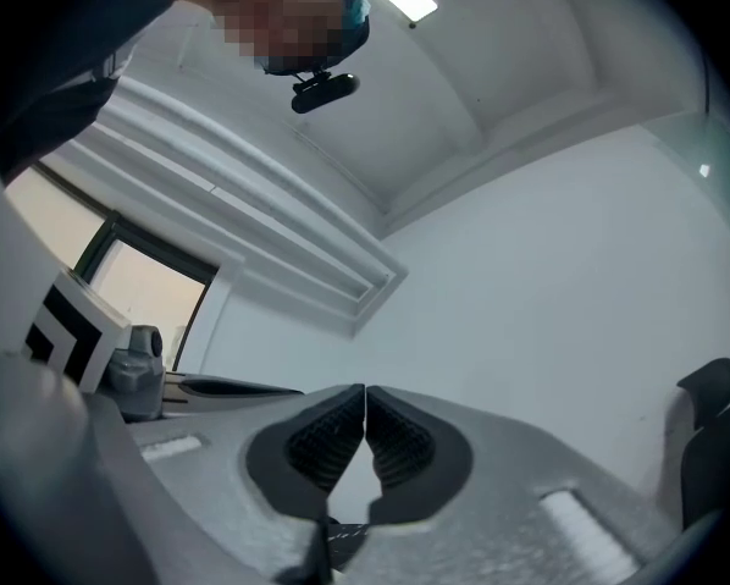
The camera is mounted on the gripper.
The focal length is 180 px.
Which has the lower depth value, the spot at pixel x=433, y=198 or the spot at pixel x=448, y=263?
the spot at pixel x=448, y=263
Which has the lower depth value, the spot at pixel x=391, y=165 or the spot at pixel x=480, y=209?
the spot at pixel x=480, y=209
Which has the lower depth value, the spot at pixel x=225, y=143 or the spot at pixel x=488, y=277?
the spot at pixel x=225, y=143
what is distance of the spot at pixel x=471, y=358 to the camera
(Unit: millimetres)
~795 millimeters
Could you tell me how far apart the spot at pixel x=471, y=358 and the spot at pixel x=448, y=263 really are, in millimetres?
~631 millimeters
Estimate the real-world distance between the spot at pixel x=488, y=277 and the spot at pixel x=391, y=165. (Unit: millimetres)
~1812 millimeters
